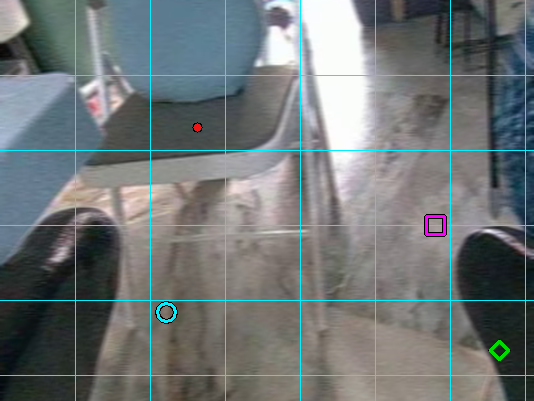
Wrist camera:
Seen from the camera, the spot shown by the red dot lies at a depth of 0.897 m.
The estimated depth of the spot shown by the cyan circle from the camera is 1.128 m.
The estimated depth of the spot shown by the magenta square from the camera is 1.173 m.
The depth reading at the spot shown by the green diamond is 0.090 m.
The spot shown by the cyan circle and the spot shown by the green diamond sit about 1.089 m from each other.
